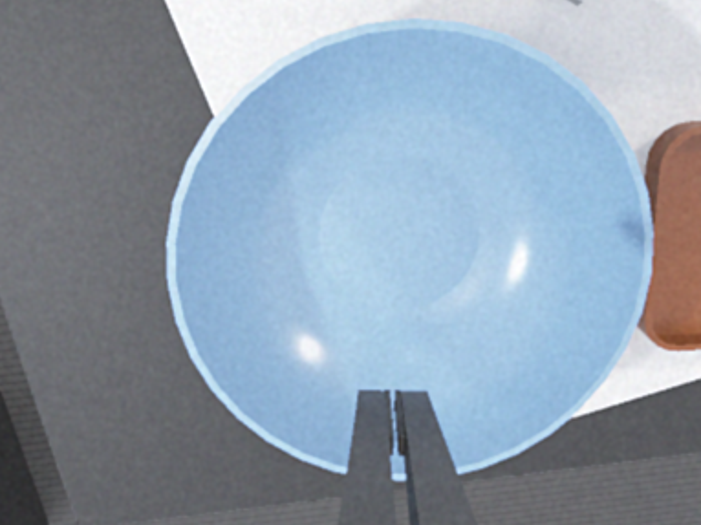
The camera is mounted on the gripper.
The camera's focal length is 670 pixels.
Compute the norm of the vector from the bowl located at x=410, y=240 to the surface at x=390, y=61. [millimetres] Return JSON.

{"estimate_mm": 84}

What's the distance to the bowl located at x=410, y=240 from the camera position? [millimetres] Return JSON.

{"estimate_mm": 304}

How far from the camera would you say the surface at x=365, y=55 is? [millimetres] Return JSON.

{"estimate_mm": 247}

How distant is the surface at x=599, y=357 from the surface at x=637, y=472? [millimetres] Return JSON.

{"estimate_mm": 1280}

What depth would a depth sensor at the camera report for the surface at x=390, y=61? [millimetres] Return JSON.

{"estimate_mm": 253}

